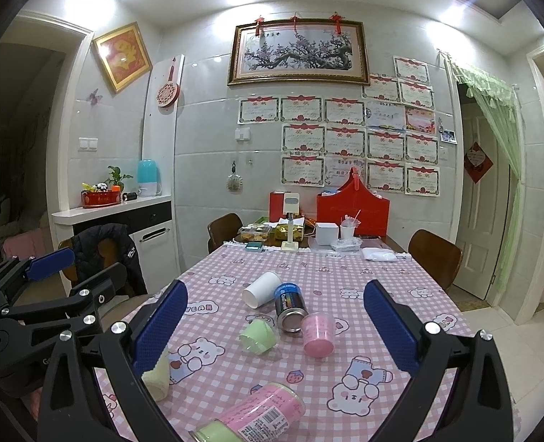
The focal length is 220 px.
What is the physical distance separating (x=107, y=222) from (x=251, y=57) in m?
1.437

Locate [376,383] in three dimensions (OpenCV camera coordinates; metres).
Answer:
(0.172, 0.270, 0.261)

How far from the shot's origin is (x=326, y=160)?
4.362ft

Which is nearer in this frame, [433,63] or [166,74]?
[433,63]

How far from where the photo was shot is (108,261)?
34.39 inches

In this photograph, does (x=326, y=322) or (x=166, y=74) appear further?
(x=166, y=74)

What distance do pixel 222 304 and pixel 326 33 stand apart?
173.0 centimetres

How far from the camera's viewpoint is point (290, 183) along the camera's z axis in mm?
1404

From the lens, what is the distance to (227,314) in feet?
1.560

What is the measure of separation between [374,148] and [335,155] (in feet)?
0.866

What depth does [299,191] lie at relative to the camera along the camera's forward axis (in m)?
1.402

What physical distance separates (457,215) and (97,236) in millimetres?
2218

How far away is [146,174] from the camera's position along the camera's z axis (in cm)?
144.2

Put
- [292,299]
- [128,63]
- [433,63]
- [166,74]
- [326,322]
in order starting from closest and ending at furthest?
[326,322] < [292,299] < [433,63] < [128,63] < [166,74]

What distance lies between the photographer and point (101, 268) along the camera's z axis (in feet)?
2.628

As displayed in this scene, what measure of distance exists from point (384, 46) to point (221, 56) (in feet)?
4.023

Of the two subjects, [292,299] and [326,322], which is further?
[292,299]

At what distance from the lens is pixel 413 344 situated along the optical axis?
0.060 m

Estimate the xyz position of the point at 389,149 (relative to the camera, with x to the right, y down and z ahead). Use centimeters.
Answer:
(75.2, -45.7, 122.7)

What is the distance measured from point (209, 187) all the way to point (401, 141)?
53.52 inches

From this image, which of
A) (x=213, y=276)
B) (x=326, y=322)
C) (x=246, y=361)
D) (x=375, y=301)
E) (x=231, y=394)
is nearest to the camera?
(x=375, y=301)

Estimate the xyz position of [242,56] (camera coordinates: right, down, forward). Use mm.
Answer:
(-218, -1195, 1272)

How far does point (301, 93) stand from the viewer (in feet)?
4.171
